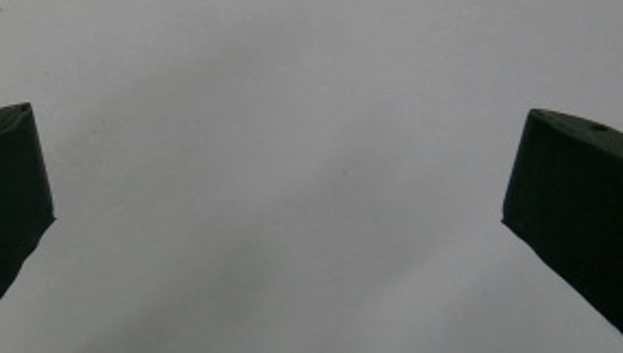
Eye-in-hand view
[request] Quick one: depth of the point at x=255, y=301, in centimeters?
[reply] 14.9cm
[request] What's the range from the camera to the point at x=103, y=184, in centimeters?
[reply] 15.7cm
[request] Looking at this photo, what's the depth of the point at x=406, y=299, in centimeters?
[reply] 15.4cm
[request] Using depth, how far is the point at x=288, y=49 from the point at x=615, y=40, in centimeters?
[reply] 12.9cm
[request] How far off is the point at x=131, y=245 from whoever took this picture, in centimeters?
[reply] 15.1cm
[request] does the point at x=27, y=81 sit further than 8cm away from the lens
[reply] yep
